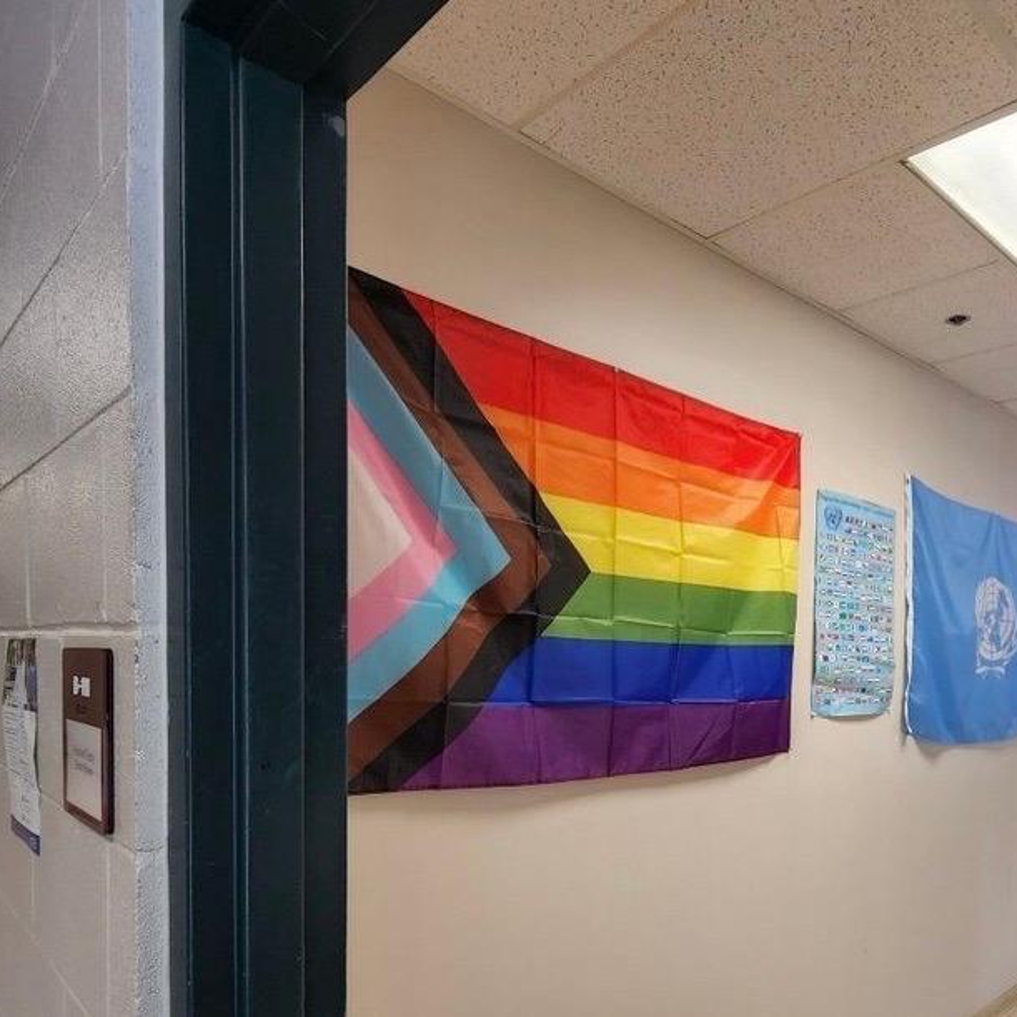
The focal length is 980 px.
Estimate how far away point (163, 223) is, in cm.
90.8
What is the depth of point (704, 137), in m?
1.841
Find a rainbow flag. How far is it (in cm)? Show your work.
Position in the image: (553, 560)
Edge pixels: (348, 365), (763, 754)
Apparent size = √((763 - 348)² + (754 - 365)²) = 569 px
True size ≈ 105.7 cm
Distance = focal length × true size / apparent size = 980 × 105.7 / 569 = 182.0 cm
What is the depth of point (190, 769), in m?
0.884
